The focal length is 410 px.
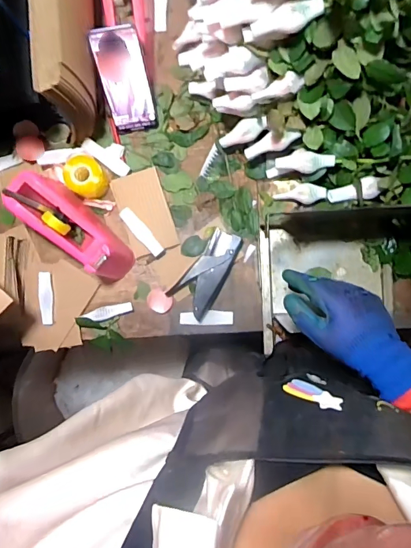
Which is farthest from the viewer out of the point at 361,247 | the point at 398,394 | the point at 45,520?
the point at 361,247

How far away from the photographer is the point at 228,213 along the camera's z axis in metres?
0.700

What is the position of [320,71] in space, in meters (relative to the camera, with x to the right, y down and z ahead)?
(0.155, -0.275, 0.562)

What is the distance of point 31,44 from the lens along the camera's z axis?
20.16 inches

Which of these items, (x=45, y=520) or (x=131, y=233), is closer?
(x=45, y=520)

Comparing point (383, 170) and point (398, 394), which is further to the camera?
point (383, 170)

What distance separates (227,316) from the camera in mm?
694

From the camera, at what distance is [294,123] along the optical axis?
23.94 inches

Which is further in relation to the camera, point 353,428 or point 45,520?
point 353,428

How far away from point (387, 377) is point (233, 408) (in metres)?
0.223

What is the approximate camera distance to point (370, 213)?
64.7 cm

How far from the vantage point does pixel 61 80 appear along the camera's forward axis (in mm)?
517

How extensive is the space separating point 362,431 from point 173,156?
0.536 m

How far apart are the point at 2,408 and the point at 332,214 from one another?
4.549ft

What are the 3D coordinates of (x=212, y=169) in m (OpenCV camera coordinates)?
(0.011, -0.176, 0.699)

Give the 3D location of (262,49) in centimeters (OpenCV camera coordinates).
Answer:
(7.6, -29.9, 55.2)

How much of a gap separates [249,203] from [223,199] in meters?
0.044

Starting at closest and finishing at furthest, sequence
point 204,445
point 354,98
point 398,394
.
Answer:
point 204,445 → point 398,394 → point 354,98

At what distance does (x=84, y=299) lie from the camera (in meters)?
0.707

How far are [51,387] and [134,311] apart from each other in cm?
75.0

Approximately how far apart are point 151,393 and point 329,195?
386mm

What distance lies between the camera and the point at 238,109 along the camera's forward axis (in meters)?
0.607

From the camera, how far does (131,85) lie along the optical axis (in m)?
0.648
